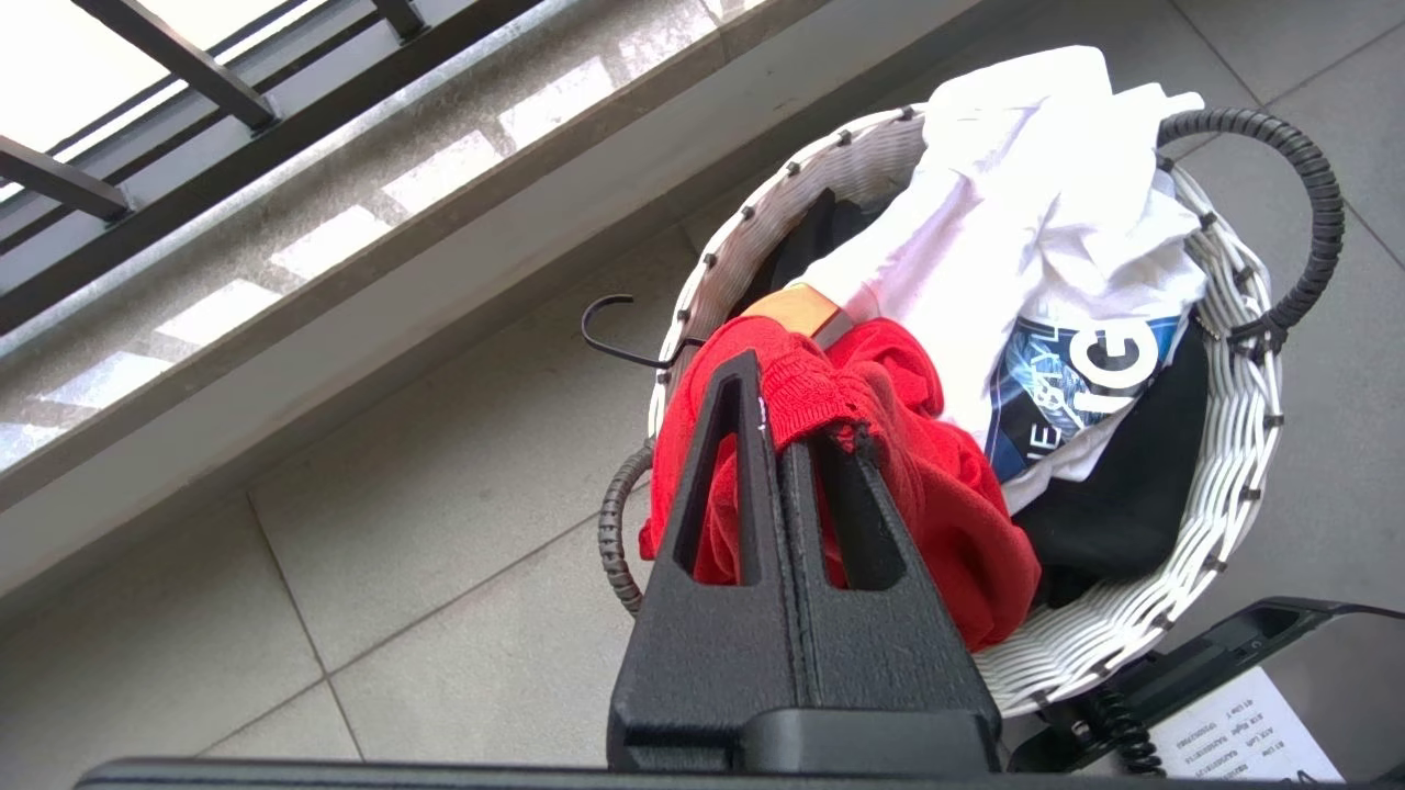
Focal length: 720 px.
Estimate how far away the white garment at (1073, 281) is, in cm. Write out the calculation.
Real size ≈ 18.2 cm
Edges: (917, 167), (1169, 351)
Apparent size = √((1169 - 917)² + (351 - 167)²) = 312 px
Depth = focal length × real size / apparent size = 720 × 18.2 / 312 = 42.0 cm
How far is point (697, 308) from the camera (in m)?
0.467
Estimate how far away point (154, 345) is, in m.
0.572
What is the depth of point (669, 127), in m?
0.631
